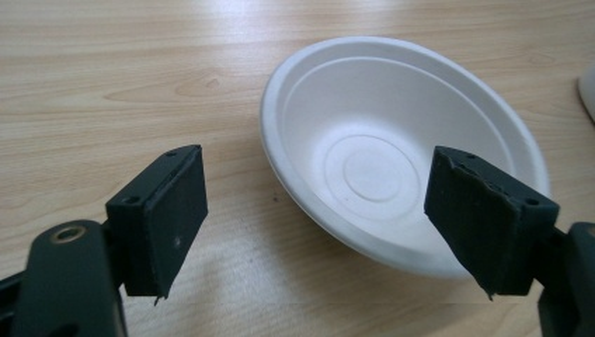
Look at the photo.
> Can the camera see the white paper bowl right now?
yes
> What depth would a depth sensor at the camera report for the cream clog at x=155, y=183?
not in this picture
